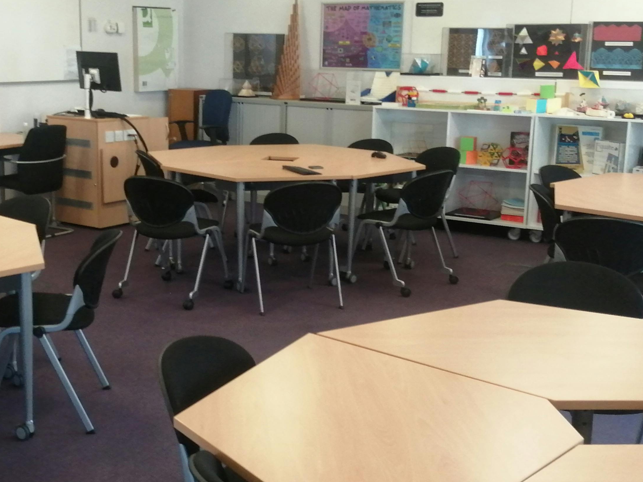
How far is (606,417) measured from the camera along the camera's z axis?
13.3 feet

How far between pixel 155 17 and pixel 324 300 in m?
4.85

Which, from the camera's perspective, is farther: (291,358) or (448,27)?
(448,27)

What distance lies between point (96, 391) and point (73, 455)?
67 centimetres

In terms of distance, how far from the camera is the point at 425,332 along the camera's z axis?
9.49 ft

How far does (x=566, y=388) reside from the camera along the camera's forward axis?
242 cm

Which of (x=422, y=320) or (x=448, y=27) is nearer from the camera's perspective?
(x=422, y=320)

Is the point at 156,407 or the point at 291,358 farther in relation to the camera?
the point at 156,407

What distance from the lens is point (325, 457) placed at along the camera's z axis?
1.94 m

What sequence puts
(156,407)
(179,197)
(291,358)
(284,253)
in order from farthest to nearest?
(284,253), (179,197), (156,407), (291,358)

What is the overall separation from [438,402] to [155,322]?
3.25 m

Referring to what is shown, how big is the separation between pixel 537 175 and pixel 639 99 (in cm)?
101

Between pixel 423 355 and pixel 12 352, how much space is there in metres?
2.46

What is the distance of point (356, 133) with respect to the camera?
8516 mm

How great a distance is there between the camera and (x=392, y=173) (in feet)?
20.3

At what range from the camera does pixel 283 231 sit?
18.3 ft

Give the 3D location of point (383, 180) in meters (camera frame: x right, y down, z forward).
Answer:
(0.54, -0.53, 7.85)

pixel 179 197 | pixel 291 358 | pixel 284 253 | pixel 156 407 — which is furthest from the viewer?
pixel 284 253

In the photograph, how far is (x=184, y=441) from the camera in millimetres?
2103

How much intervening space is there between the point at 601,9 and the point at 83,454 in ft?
19.3

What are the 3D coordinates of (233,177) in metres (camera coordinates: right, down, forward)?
(-0.56, -0.40, 5.62)

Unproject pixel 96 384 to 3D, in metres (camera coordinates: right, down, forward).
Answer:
(-1.10, 0.70, 4.29)

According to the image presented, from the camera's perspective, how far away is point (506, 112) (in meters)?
7.58
